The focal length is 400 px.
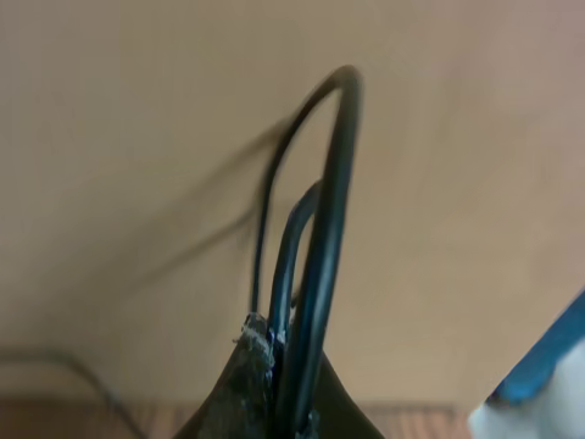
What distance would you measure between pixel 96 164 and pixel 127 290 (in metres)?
0.10

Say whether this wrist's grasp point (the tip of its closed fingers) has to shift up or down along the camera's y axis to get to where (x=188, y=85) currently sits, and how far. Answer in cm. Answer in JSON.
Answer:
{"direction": "up", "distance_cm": 9.0}

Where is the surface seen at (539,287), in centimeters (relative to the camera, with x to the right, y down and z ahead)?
(15.7, 4.3, 26.0)

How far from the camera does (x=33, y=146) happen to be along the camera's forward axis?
7.02 inches

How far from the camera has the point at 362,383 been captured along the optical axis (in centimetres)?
33.8

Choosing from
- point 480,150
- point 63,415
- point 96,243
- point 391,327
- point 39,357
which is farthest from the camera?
point 63,415

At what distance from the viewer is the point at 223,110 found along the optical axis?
0.557 ft

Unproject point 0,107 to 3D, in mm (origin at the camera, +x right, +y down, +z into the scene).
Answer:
(-128, -49, 165)

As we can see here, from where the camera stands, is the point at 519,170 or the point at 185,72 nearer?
the point at 185,72

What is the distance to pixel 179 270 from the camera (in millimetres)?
240

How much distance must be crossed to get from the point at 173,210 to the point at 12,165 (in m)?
0.08

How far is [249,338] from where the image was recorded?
79 mm

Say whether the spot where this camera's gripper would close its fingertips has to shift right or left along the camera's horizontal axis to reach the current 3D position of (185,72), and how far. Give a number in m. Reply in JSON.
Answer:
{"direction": "left", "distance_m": 0.038}

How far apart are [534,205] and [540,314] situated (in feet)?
0.35

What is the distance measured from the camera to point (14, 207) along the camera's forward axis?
20.3 centimetres

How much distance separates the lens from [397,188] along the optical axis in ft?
0.67

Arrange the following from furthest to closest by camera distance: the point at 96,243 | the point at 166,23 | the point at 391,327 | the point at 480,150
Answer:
the point at 391,327
the point at 96,243
the point at 480,150
the point at 166,23

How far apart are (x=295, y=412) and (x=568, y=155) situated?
19.7 cm

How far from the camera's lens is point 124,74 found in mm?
157

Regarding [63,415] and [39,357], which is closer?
[39,357]

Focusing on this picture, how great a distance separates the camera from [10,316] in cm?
26.7

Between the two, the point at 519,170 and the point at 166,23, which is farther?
the point at 519,170

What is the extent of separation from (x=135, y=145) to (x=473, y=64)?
150 millimetres

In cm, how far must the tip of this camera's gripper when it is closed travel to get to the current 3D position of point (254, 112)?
11.2

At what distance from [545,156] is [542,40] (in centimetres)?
5.8

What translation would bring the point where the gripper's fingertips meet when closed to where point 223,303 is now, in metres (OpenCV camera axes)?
(-0.041, 0.022, 0.170)

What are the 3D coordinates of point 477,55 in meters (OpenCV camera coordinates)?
(0.074, -0.066, 0.161)
